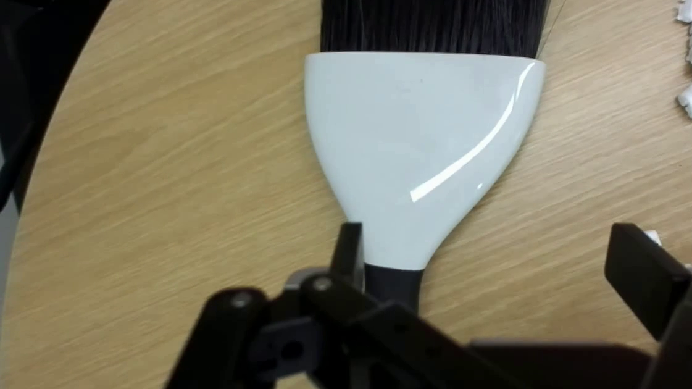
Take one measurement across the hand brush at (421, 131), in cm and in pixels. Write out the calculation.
Physical span ≈ 12.7 cm
Edges: (307, 120), (521, 142)
Span in pixels = sqrt((521 - 307)^2 + (142 - 120)^2) = 215 px
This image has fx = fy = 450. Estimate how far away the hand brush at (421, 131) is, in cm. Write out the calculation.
Distance = focal length * physical span / span in pixels = 450 * 12.7 / 215 = 26.6 cm
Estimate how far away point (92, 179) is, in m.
0.350
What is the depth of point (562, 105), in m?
0.269
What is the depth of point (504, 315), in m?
0.268
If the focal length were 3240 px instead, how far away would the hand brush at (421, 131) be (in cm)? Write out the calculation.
Distance = focal length * physical span / span in pixels = 3240 * 12.7 / 215 = 191.4 cm
